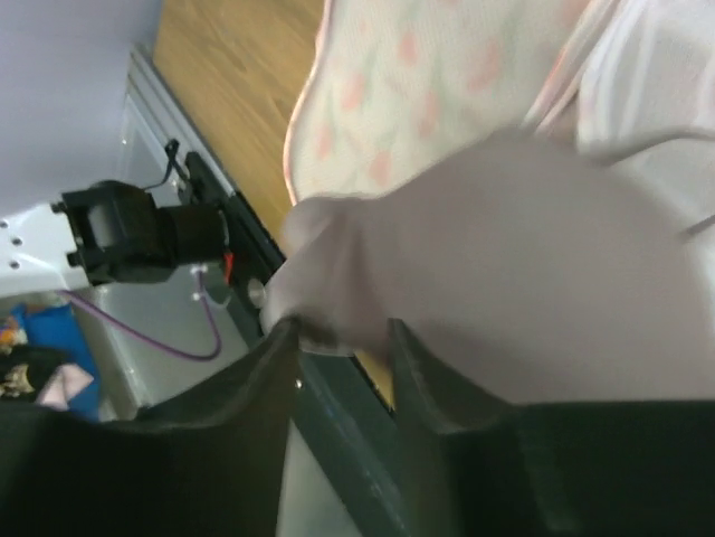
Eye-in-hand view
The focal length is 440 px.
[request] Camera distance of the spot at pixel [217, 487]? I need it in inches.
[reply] 2.5 in
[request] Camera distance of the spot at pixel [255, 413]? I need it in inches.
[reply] 3.4 in
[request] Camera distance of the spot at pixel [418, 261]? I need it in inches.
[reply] 6.6 in
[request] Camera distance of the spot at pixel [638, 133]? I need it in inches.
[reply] 7.3 in
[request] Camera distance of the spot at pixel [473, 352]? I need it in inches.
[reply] 6.2 in
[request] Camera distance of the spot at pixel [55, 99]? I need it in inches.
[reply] 21.9 in
